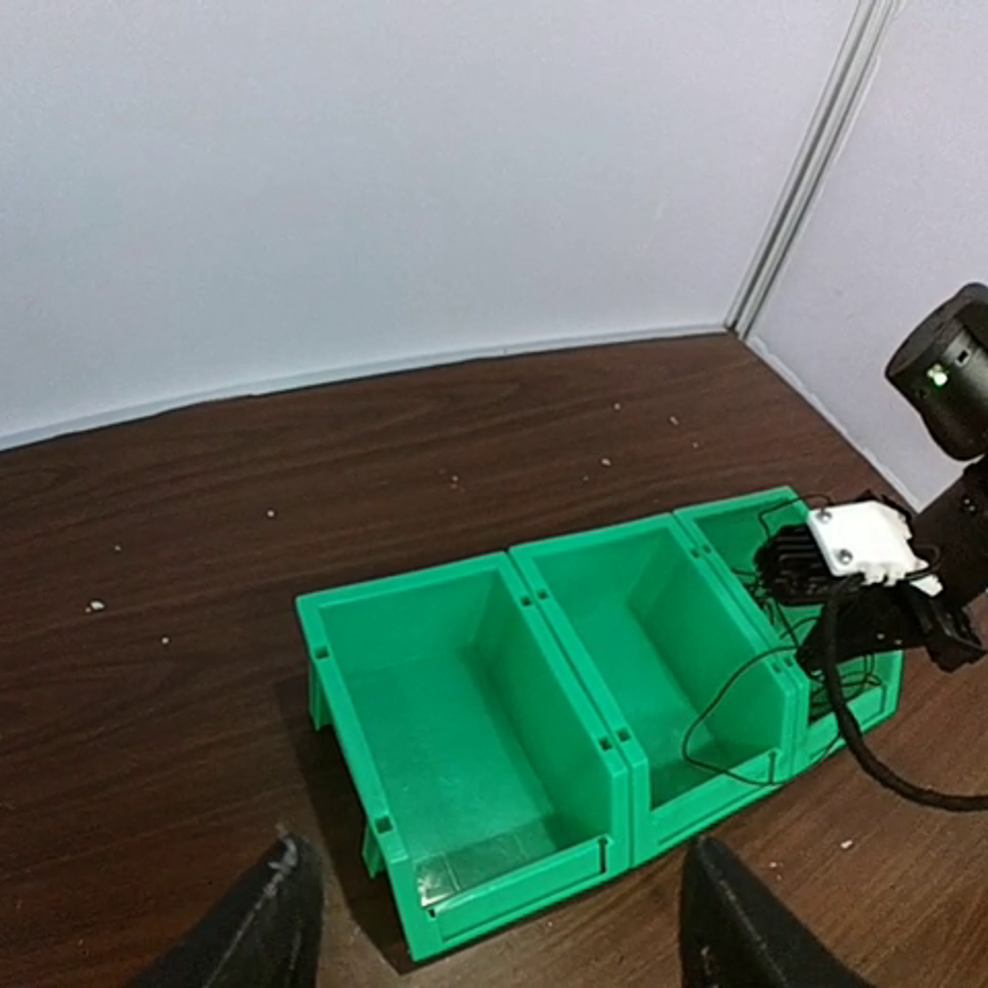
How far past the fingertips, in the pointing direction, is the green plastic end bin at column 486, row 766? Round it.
22 cm.
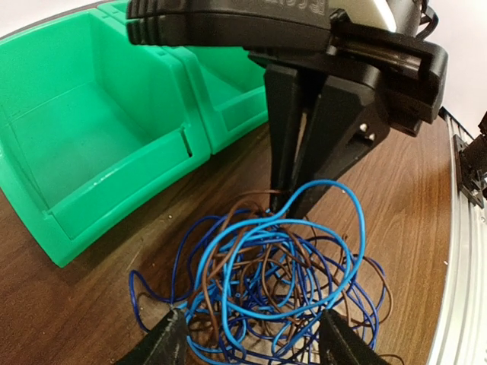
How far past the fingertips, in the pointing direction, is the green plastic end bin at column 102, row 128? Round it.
13 cm.
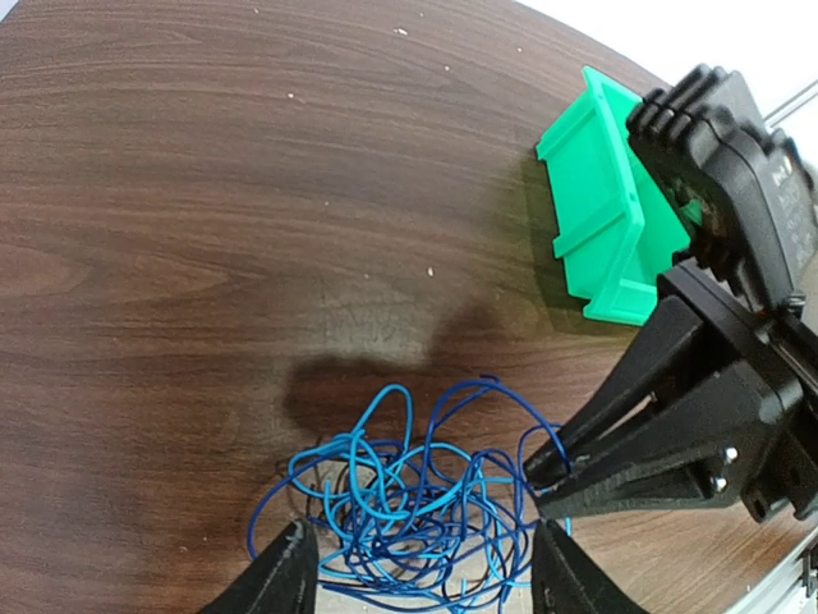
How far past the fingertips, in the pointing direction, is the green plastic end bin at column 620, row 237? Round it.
16 cm.
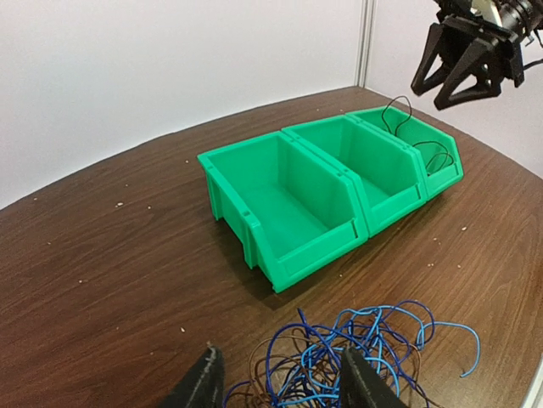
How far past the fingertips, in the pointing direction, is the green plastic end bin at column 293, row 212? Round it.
27 cm.
